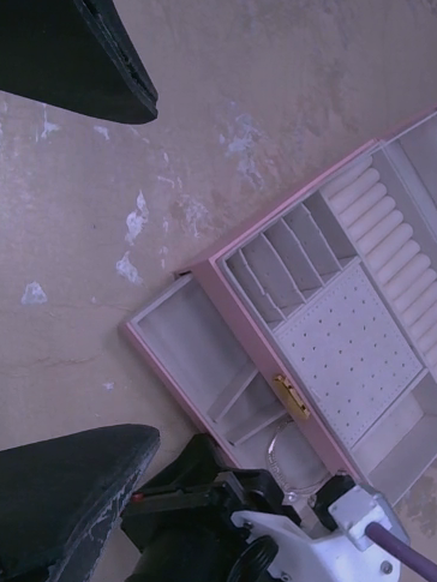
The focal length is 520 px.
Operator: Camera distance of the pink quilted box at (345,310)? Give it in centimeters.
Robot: 37.7 centimetres
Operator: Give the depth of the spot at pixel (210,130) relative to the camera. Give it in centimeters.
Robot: 42.8 centimetres
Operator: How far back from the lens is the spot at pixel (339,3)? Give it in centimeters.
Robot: 48.8 centimetres
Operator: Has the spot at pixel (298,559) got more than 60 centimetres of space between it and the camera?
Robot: No
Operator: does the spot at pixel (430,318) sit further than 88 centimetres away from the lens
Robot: No
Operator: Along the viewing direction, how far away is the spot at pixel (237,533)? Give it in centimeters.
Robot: 26.7 centimetres
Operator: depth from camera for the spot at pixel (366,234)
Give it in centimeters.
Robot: 39.9 centimetres
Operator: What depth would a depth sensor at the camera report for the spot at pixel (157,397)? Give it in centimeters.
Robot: 39.5 centimetres
